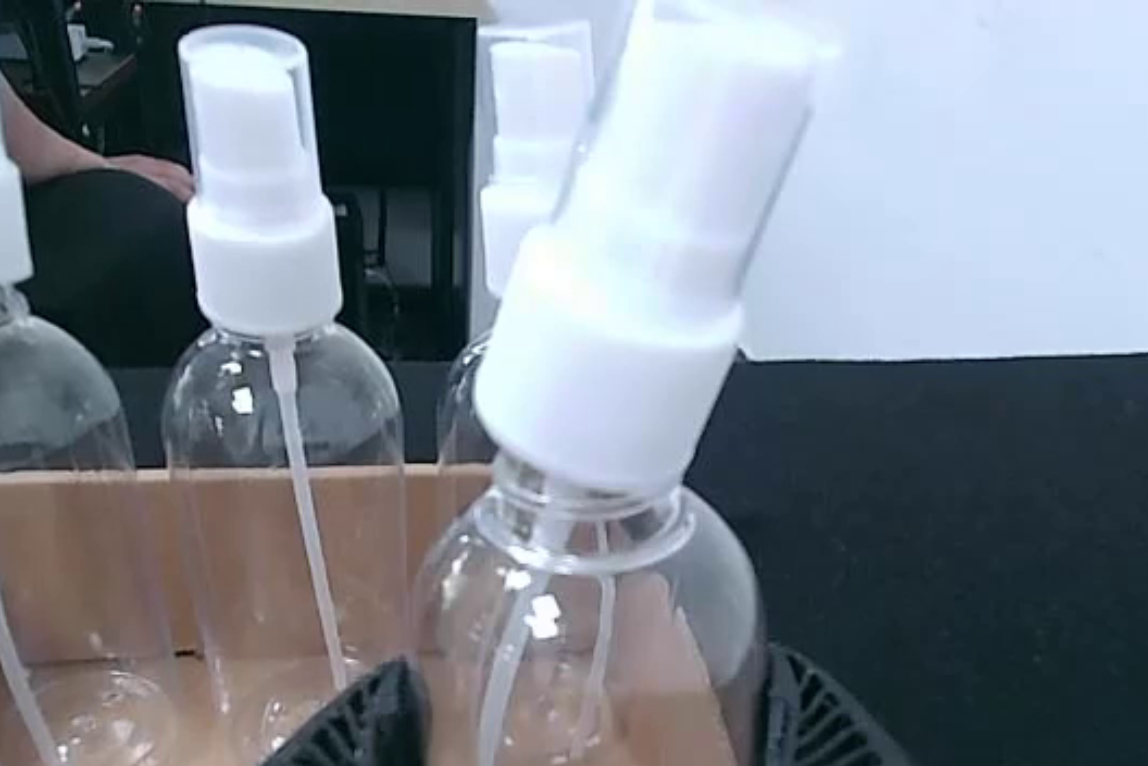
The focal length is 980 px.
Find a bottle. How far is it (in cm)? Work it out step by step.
Position in the image: (281, 414)
Opposite edges: (166, 407), (382, 367)
Apparent size = √((382 − 166)² + (407 − 367)²) = 220 px
Actual size ≈ 3.9 cm
Distance from the camera = focal length × actual size ÷ apparent size = 980 × 3.9 ÷ 220 = 17.4 cm
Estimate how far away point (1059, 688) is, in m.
0.245
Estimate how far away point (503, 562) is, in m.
0.110
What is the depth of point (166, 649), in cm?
22.5
